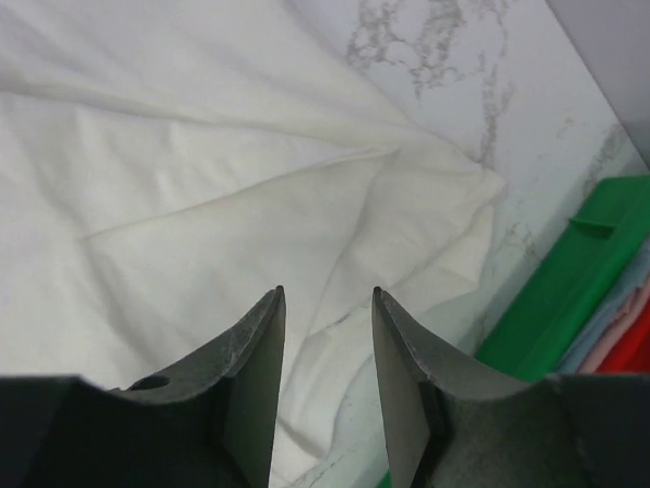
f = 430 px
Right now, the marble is 20.1 centimetres from the gripper tips.
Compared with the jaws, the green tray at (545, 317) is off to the right.
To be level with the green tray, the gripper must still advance 5.8 centimetres.
